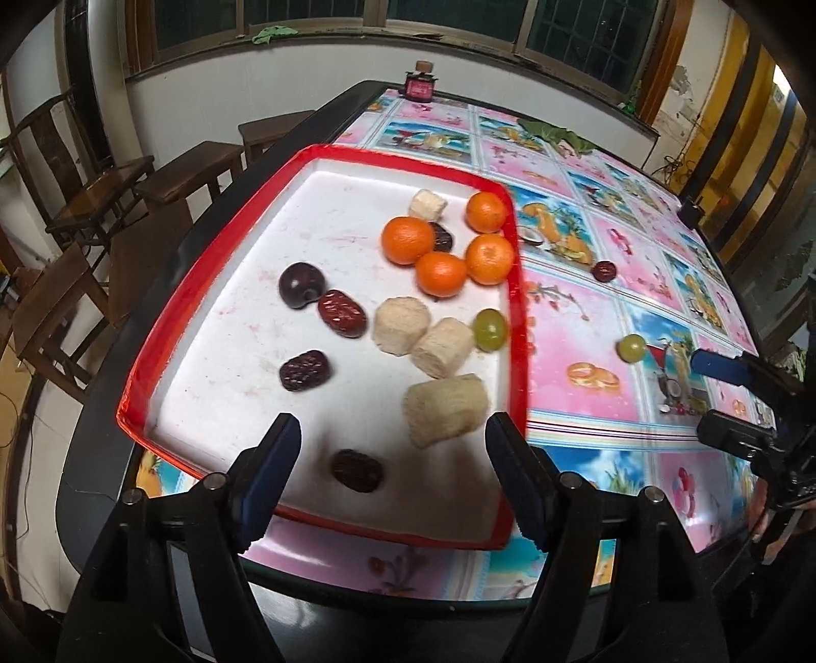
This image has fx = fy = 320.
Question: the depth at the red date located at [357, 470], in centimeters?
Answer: Its depth is about 13.9 cm.

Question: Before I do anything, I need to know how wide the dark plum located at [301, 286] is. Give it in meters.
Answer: Looks like 0.029 m.

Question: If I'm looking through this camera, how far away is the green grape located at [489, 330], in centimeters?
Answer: That's 17.9 cm.

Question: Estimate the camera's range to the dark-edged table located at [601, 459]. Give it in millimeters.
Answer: Roughly 159 mm.

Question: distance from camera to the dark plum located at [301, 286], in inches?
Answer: I'd estimate 7.0 in.

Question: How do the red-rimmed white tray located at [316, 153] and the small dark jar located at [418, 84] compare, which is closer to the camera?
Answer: The red-rimmed white tray sits closer.

